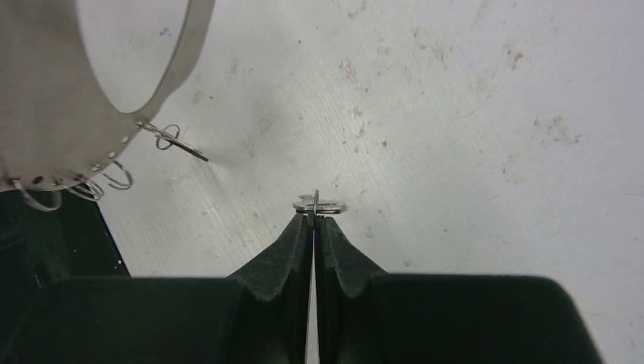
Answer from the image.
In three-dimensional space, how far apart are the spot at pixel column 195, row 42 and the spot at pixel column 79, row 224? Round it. About 17cm.
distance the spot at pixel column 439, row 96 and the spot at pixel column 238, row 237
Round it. They're about 19cm apart.
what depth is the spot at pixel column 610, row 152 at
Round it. It's roughly 26cm from the lens.
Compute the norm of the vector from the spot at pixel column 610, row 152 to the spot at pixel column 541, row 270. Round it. Roughly 11cm in a straight line.
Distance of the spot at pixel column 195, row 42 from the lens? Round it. It's roughly 27cm from the lens.
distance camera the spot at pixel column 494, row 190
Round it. Maybe 26cm.
